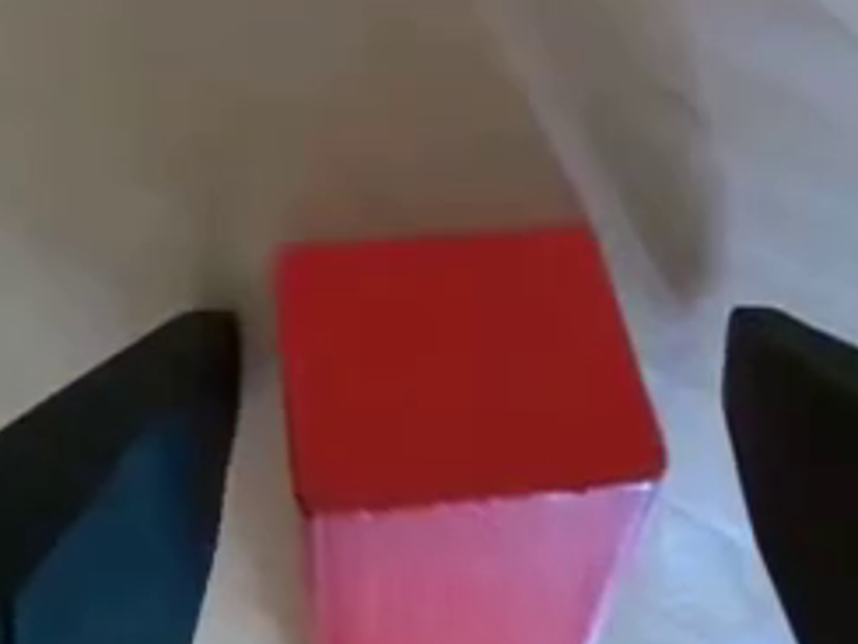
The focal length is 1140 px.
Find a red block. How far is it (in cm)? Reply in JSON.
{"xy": [467, 404], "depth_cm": 9.1}
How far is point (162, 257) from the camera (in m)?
0.097
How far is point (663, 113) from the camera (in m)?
0.097
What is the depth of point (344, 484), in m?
0.086
